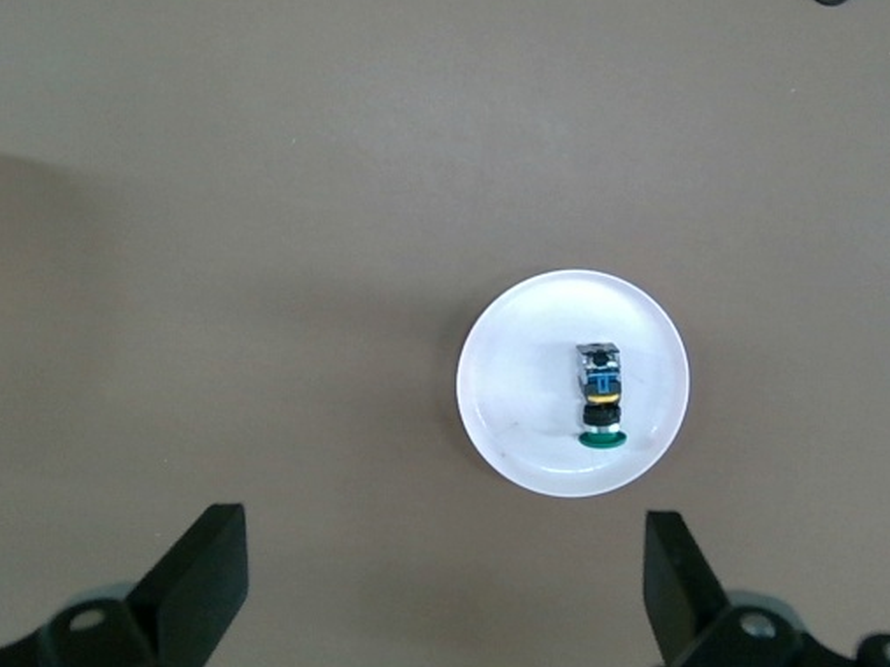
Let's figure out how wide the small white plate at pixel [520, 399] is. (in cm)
18.9 centimeters.
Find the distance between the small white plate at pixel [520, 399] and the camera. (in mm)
558 millimeters.
